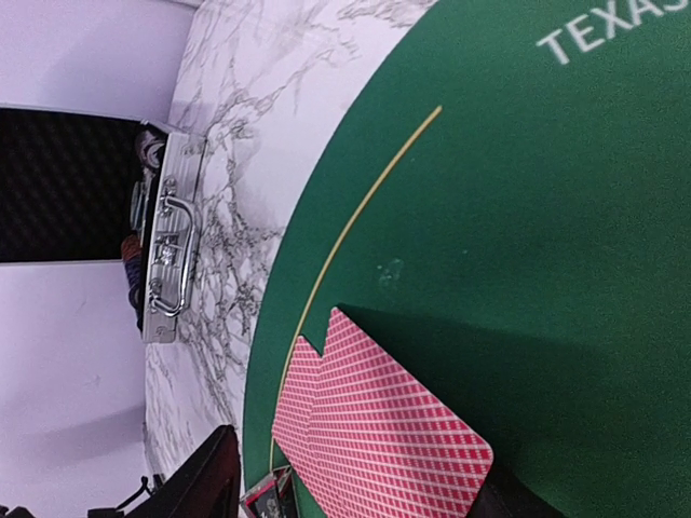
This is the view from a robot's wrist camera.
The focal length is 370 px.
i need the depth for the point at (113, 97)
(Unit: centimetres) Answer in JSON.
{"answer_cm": 43.4}
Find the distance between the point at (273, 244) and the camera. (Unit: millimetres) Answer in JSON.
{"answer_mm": 186}
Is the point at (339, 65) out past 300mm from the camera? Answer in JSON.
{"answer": false}
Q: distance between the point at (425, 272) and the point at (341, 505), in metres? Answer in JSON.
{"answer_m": 0.100}
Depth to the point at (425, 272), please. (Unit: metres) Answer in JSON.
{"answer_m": 0.107}
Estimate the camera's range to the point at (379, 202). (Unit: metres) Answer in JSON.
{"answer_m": 0.124}
